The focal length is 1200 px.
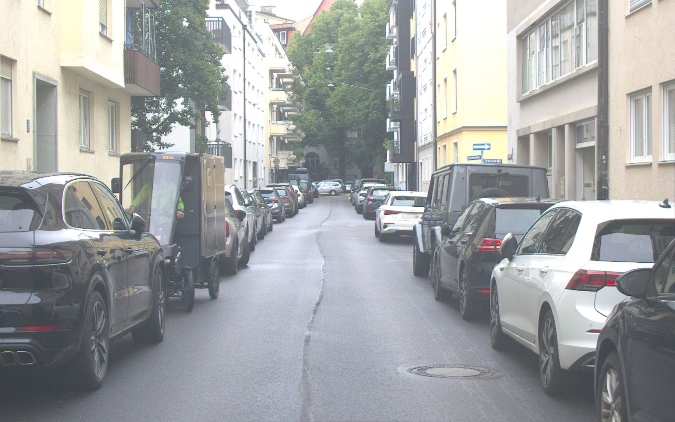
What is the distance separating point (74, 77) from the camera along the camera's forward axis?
27277 mm

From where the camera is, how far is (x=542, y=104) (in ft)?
110

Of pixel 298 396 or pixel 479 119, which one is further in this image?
pixel 479 119

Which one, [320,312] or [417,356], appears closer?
[417,356]

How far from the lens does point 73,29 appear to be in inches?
1070

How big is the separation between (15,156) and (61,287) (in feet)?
47.9

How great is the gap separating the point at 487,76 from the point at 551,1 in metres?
19.8

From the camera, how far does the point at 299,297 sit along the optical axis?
16.7 m

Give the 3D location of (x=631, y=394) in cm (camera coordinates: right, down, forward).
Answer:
(160, 101, 651)

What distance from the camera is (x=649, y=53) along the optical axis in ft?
71.5

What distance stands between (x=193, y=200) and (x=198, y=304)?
1.63 metres

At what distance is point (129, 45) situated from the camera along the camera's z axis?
32.0 m

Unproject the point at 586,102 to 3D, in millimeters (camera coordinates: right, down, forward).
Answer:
(5703, -2359, 27329)

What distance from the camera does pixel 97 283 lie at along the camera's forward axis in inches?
337

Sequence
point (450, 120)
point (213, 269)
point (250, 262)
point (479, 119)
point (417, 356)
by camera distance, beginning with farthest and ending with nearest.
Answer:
point (450, 120) → point (479, 119) → point (250, 262) → point (213, 269) → point (417, 356)

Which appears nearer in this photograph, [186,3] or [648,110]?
[648,110]

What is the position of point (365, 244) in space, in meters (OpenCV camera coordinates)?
(0.78, 0.97, 31.41)

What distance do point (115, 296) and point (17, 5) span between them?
1447 centimetres

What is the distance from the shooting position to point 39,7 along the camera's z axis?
2420 cm

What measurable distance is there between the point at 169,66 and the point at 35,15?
42.9ft

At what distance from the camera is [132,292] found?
10.2 metres

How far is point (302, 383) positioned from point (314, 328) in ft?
12.2

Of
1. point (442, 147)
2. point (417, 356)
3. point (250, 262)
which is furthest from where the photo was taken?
point (442, 147)
